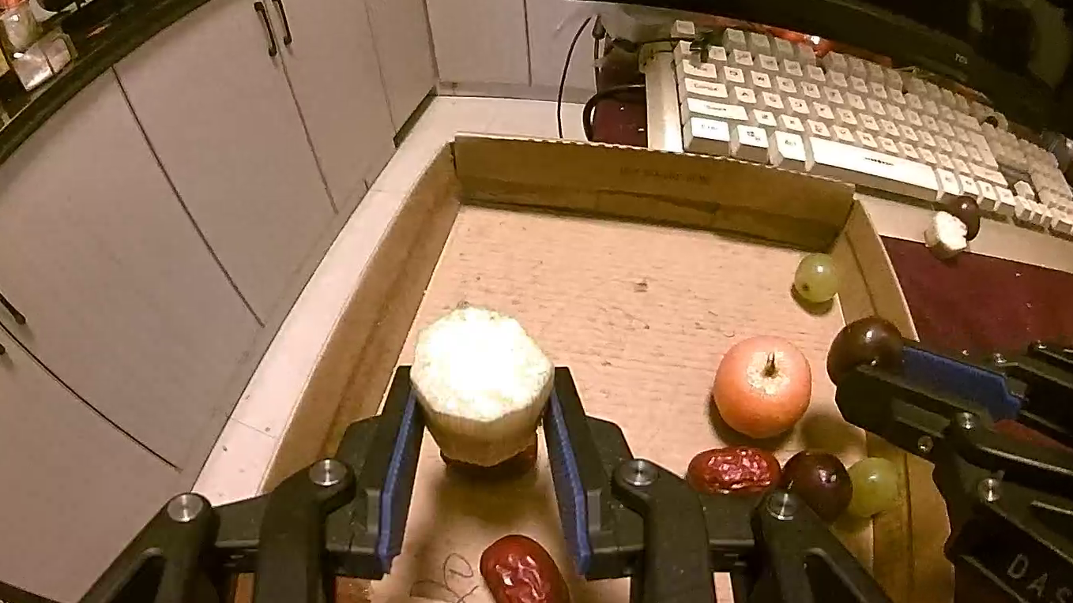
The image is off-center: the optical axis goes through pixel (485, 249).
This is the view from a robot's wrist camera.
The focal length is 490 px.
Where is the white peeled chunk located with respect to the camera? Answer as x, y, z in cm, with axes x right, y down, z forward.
(-0.1, 2.7, 9.9)
